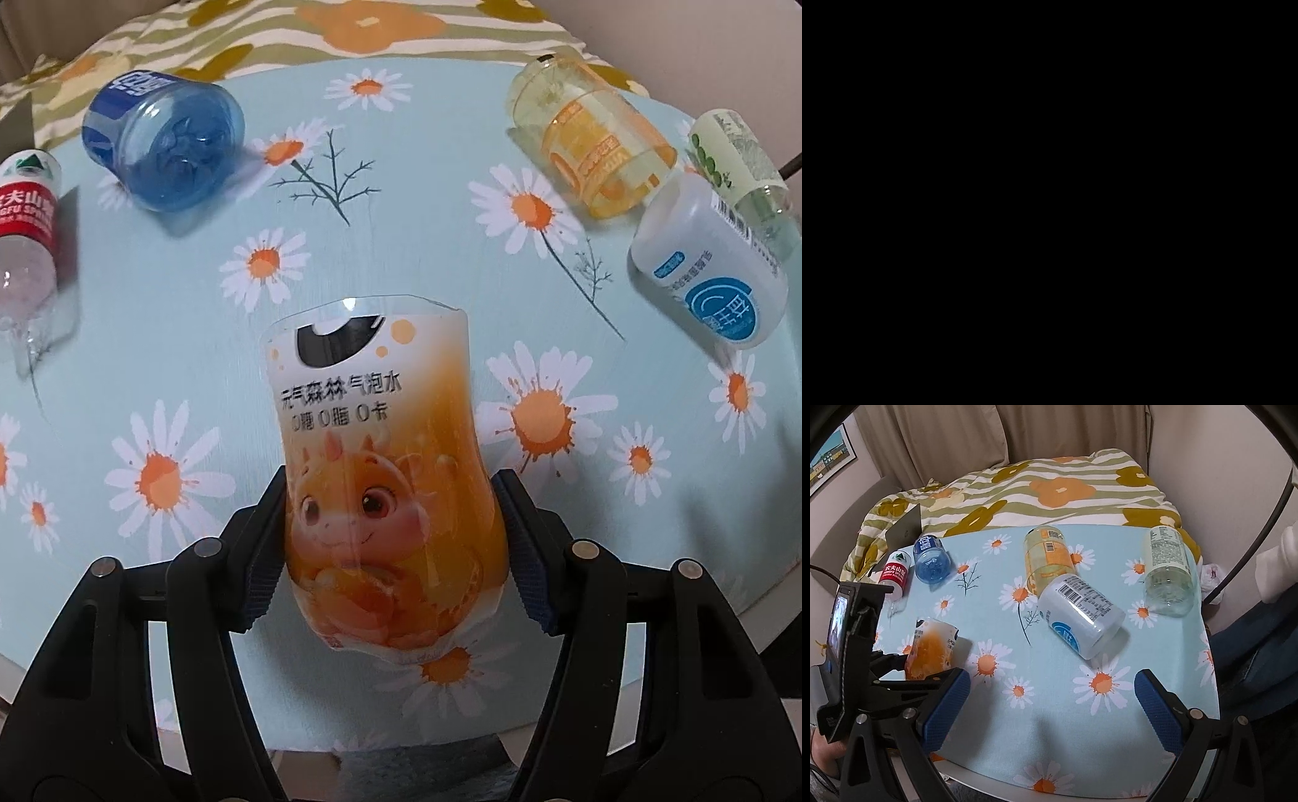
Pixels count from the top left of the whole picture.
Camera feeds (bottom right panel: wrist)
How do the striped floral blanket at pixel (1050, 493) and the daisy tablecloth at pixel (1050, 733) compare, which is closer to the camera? daisy tablecloth
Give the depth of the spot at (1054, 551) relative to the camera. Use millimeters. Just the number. 225
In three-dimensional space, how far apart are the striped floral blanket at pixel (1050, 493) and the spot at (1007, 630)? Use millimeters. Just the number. 739
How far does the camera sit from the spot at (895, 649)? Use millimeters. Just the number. 250
